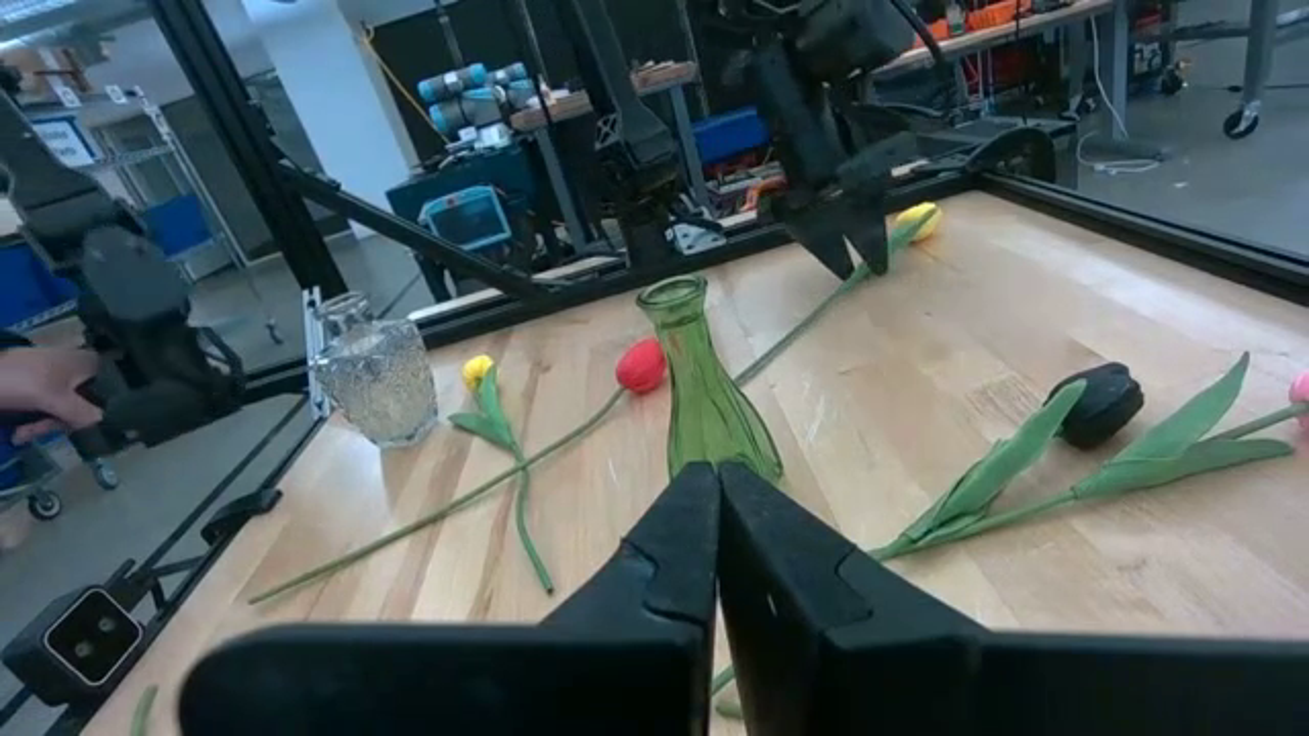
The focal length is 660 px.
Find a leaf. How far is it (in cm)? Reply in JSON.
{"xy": [966, 501], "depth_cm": 30.3}
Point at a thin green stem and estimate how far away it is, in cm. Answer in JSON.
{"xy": [575, 436], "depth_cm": 48.6}
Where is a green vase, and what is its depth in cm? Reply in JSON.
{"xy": [716, 430], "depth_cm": 34.3}
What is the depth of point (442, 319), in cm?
77.6
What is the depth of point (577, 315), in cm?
71.8
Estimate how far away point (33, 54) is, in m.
3.374
